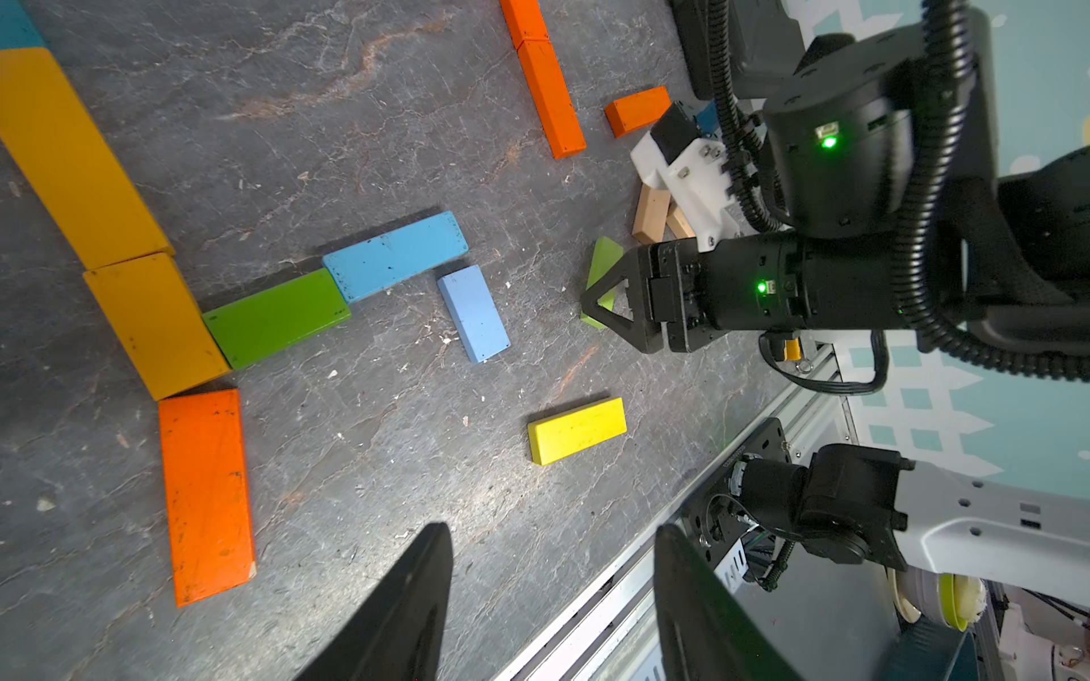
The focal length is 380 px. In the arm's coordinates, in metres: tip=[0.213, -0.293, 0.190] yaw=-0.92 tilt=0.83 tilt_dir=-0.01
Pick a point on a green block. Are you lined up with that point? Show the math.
Green block: at (281, 315)
Going straight down, the gripper lands at: (394, 455)
Error right in the image ~ -0.065 m
Error up in the image ~ 0.075 m
Image right, in the arm's axes = (cos(yaw), sin(yaw)) = (cos(-0.92), sin(-0.92)) = (0.606, -0.796)
Image up, in the arm's axes = (-sin(yaw), cos(yaw)) = (0.796, 0.606)
Move = error right * image right + error up * image up = -0.065 * (0.606, -0.796) + 0.075 * (0.796, 0.606) = (0.020, 0.097) m
Goal = tip + move = (0.213, -0.293) + (0.020, 0.097) = (0.233, -0.196) m
Distance to move = sqrt(0.020**2 + 0.097**2) = 0.099 m
Lined up (within 0.02 m)? 0.099 >= 0.02, so no
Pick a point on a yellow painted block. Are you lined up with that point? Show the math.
Yellow painted block: at (142, 294)
Going straight down, the gripper lands at: (394, 455)
Error right in the image ~ -0.118 m
Error up in the image ~ 0.078 m
Image right, in the arm's axes = (cos(yaw), sin(yaw)) = (cos(-0.92), sin(-0.92)) = (0.606, -0.796)
Image up, in the arm's axes = (-sin(yaw), cos(yaw)) = (0.796, 0.606)
Move = error right * image right + error up * image up = -0.118 * (0.606, -0.796) + 0.078 * (0.796, 0.606) = (-0.009, 0.141) m
Goal = tip + move = (0.213, -0.293) + (-0.009, 0.141) = (0.204, -0.152) m
Distance to move = sqrt((-0.009)**2 + 0.141**2) = 0.141 m
Lined up (within 0.02 m)? 0.141 >= 0.02, so no
